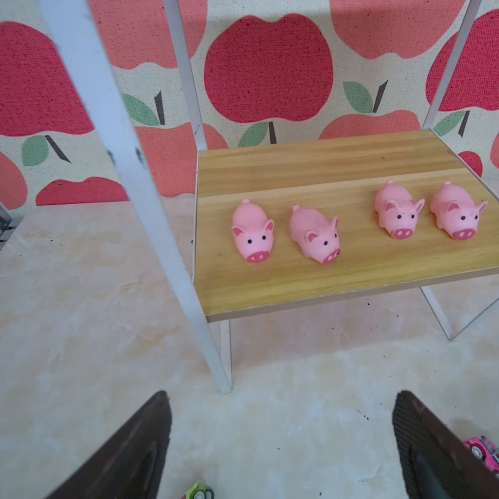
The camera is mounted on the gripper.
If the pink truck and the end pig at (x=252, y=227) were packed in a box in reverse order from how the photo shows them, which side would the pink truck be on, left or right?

Left.

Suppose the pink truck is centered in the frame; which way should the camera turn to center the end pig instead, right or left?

Left.

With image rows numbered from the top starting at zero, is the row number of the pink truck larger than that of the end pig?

Yes.

